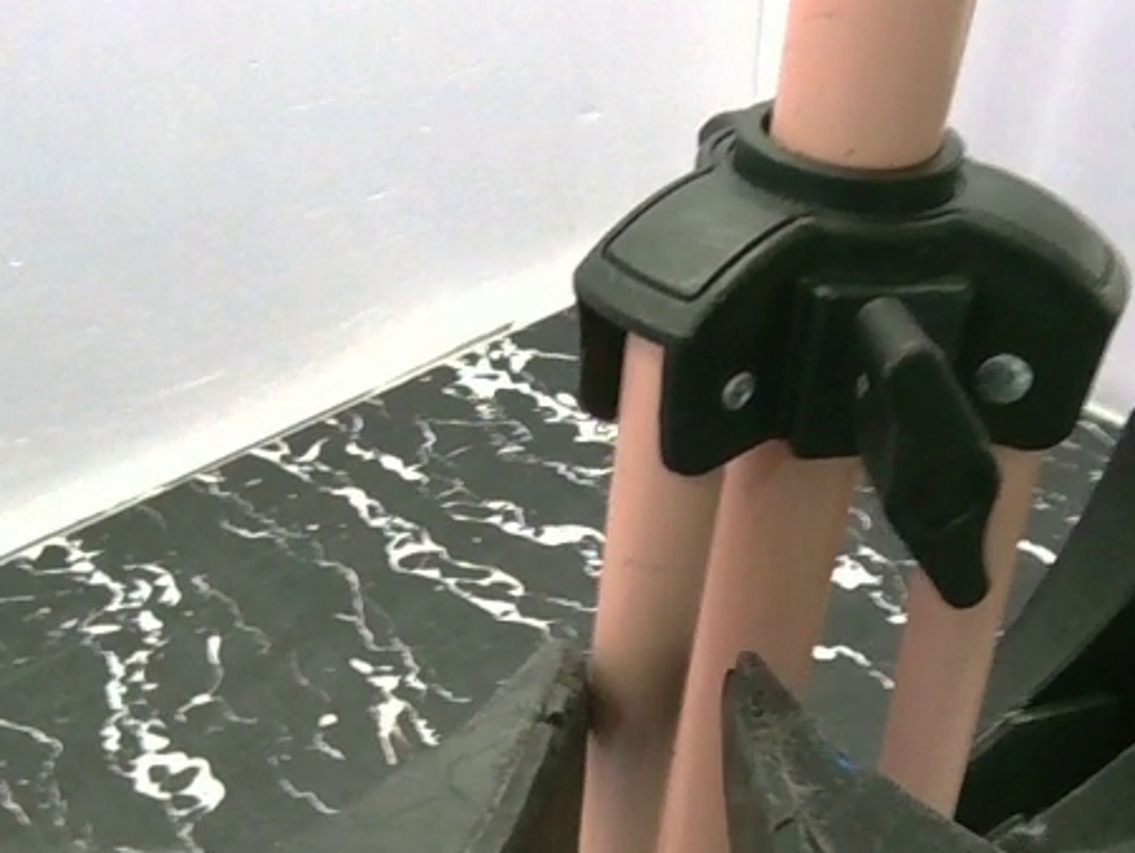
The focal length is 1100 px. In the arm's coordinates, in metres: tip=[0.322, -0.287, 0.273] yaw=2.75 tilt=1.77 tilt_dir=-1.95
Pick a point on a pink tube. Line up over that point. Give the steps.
Pink tube: pixel (662, 508)
Where the gripper would land: (651, 667)
Error right in the picture ≈ 0.000 m
Error up in the picture ≈ -0.004 m
Picture right, in the arm's axes = (cos(yaw), sin(yaw)) = (cos(2.75), sin(2.75)) = (-0.924, 0.382)
Picture up, in the arm's axes = (-sin(yaw), cos(yaw)) = (-0.382, -0.924)
Move = error right * picture right + error up * picture up = 0.000 * (-0.924, 0.382) + (-0.004) * (-0.382, -0.924) = (0.002, 0.004) m
Goal = tip + move = (0.322, -0.287) + (0.002, 0.004) = (0.324, -0.283) m
Length of the move = sqrt(0.002^2 + 0.004^2) = 0.004 m
Lined up to begin with (within 0.02 m)? 0.004 < 0.02, so yes
